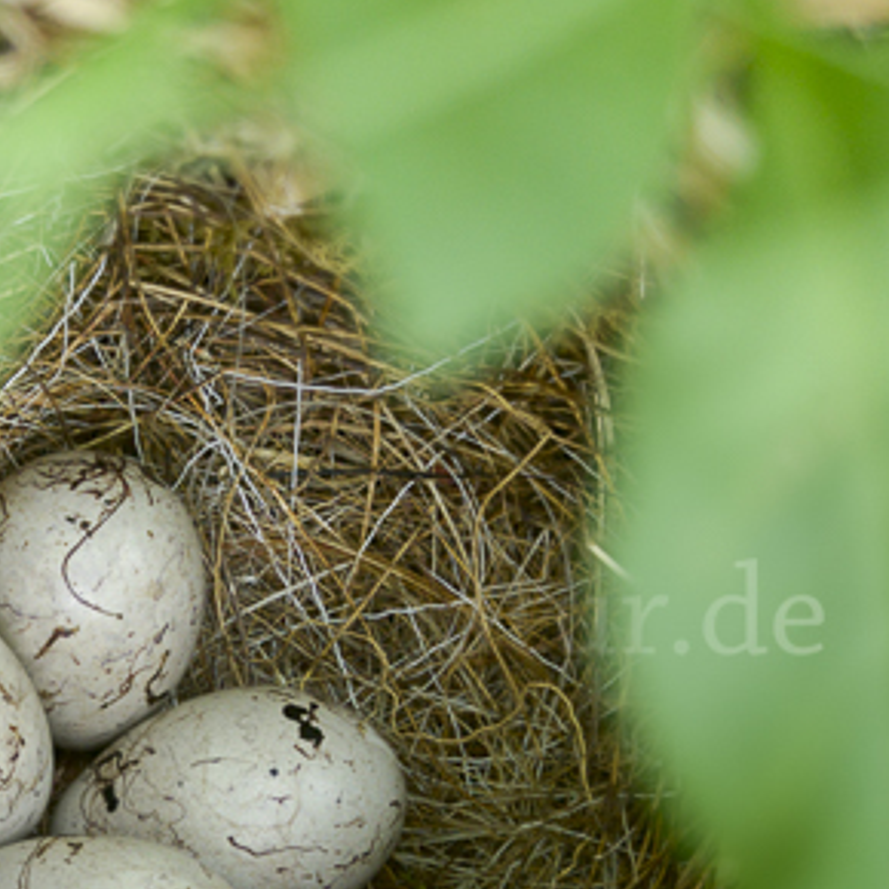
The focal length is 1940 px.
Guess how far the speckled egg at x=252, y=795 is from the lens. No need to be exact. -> About 0.12 m from the camera.
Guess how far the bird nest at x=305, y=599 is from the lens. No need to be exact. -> About 0.13 m from the camera.
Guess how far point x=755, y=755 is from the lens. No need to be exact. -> About 0.05 m from the camera.
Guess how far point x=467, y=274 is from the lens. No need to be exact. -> About 0.05 m from the camera.
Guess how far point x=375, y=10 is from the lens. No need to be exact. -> About 0.05 m from the camera.
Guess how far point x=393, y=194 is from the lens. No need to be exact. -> About 0.05 m from the camera.
